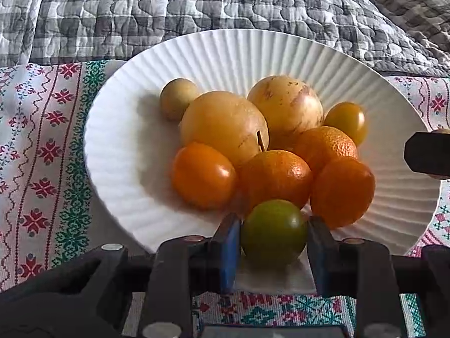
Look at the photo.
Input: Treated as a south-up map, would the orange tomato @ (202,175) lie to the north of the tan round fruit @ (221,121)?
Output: yes
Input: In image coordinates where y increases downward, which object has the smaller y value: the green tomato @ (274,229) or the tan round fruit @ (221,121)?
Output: the tan round fruit
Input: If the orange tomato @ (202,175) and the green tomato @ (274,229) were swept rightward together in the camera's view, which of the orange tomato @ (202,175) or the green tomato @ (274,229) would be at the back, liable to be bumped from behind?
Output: the orange tomato
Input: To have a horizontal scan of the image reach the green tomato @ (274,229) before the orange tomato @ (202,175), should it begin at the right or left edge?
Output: right
